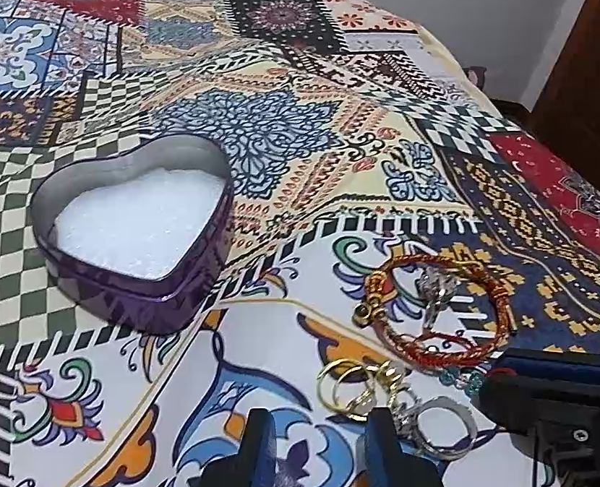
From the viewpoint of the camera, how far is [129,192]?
0.693 feet

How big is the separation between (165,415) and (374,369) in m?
0.078

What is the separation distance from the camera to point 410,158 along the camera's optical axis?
0.252 metres

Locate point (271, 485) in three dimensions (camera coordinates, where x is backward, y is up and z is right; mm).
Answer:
(-102, -61, -8)

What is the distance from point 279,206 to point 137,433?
0.133 meters

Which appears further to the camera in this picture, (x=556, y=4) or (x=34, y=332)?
(x=556, y=4)

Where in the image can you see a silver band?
(442, 423)

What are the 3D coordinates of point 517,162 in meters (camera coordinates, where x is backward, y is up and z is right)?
(-0.329, 0.071, 0.175)

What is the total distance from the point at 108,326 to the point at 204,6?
634 millimetres

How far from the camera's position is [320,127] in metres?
0.284

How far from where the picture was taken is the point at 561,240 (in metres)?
0.256

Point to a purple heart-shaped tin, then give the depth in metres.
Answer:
[139,239], 0.186 metres

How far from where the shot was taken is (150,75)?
44.3cm

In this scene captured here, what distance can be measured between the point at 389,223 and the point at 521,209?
4.84 inches

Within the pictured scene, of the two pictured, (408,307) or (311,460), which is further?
(408,307)

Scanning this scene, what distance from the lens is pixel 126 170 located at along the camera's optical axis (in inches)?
8.63

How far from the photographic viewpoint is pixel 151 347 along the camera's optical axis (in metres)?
0.177

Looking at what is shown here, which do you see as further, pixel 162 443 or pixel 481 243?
pixel 481 243

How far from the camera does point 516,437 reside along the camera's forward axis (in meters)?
0.125
